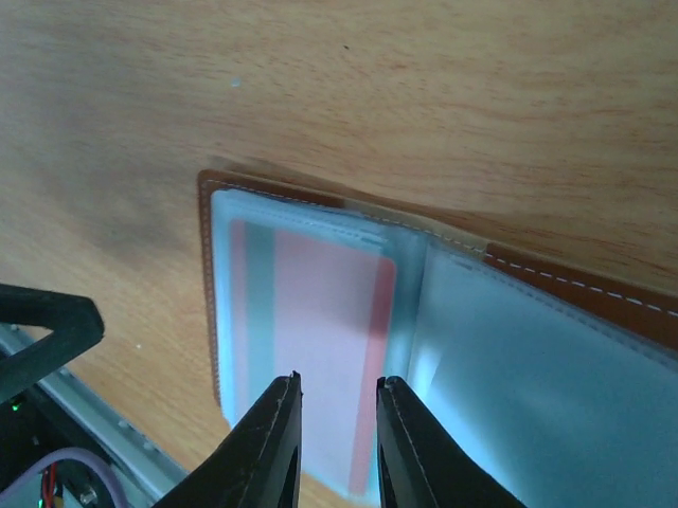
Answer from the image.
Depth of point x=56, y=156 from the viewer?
21.5 cm
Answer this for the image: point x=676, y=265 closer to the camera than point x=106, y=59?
Yes
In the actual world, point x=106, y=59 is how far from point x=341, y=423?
16.7 cm
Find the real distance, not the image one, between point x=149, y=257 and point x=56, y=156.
8.5 cm
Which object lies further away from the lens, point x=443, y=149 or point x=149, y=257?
Point x=149, y=257
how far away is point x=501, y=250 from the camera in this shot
9.7 cm
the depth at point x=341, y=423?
12.6 cm
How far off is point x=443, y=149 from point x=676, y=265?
5.2 cm
